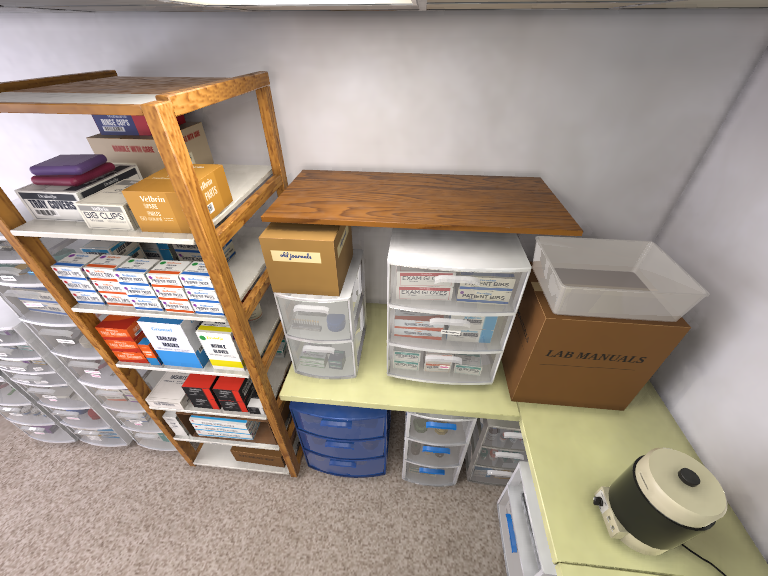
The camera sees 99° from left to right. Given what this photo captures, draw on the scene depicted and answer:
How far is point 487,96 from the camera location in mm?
1254

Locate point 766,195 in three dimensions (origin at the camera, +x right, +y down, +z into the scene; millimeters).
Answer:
(1245, -301, 1063)

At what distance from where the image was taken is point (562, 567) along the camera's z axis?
0.99 m

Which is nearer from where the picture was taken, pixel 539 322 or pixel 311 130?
pixel 539 322

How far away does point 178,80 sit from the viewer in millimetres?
1170

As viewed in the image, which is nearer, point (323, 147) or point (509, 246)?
point (509, 246)

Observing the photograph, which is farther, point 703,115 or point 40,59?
point 40,59

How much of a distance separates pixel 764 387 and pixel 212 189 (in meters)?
1.85

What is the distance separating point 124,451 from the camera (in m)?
2.02

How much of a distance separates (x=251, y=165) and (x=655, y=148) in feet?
5.51

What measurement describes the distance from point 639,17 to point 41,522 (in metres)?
3.46

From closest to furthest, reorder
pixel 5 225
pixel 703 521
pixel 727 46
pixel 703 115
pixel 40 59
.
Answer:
pixel 703 521 → pixel 5 225 → pixel 727 46 → pixel 703 115 → pixel 40 59

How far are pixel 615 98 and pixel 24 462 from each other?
358.2 cm

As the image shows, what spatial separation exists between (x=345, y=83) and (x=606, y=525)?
71.26 inches

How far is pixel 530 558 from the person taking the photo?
55.27 inches

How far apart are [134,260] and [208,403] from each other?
0.75 m

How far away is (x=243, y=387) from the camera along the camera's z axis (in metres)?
1.47

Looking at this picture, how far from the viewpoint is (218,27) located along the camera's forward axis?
1204 mm

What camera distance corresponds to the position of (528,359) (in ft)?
4.14

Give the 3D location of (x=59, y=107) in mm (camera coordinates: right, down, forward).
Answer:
(-741, -412, 746)

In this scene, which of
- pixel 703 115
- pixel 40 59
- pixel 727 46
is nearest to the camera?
pixel 727 46

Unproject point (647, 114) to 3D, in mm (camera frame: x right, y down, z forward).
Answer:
(999, -658, 1239)

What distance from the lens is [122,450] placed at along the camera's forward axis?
2025mm
